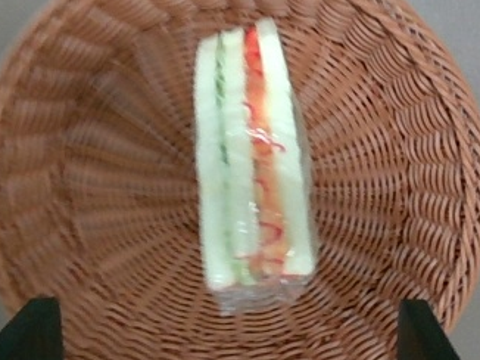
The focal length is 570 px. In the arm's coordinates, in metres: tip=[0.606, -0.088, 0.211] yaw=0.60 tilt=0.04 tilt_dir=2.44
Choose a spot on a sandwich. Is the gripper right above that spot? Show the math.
Sandwich: at (249, 161)
Spot straight below the gripper: (249, 217)
Offset right in the image ~ 0.000 m
Offset up in the image ~ 0.021 m
Image right, in the arm's axes = (cos(yaw), sin(yaw)) = (cos(0.60), sin(0.60)) = (0.825, 0.565)
Image up, in the arm's axes = (-sin(yaw), cos(yaw)) = (-0.565, 0.825)
Move = offset right * image right + offset up * image up = 0.000 * (0.825, 0.565) + 0.021 * (-0.565, 0.825) = (-0.012, 0.017) m
Target = tip + move = (0.606, -0.088) + (-0.012, 0.017) = (0.594, -0.071) m
Distance to move = sqrt((-0.012)**2 + 0.017**2) = 0.021 m
Lined up (within 0.02 m)? 0.021 >= 0.02, so no
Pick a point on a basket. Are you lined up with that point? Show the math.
Basket: at (97, 207)
Spot straight below the gripper: (249, 217)
Offset right in the image ~ -0.103 m
Offset up in the image ~ -0.025 m
Image right, in the arm's axes = (cos(yaw), sin(yaw)) = (cos(0.60), sin(0.60)) = (0.825, 0.565)
Image up, in the arm's axes = (-sin(yaw), cos(yaw)) = (-0.565, 0.825)
Move = offset right * image right + offset up * image up = -0.103 * (0.825, 0.565) + (-0.025) * (-0.565, 0.825) = (-0.071, -0.079) m
Target = tip + move = (0.606, -0.088) + (-0.071, -0.079) = (0.535, -0.167) m
Distance to move = sqrt((-0.071)**2 + (-0.079)**2) = 0.106 m
Lined up (within 0.02 m)? 0.106 >= 0.02, so no
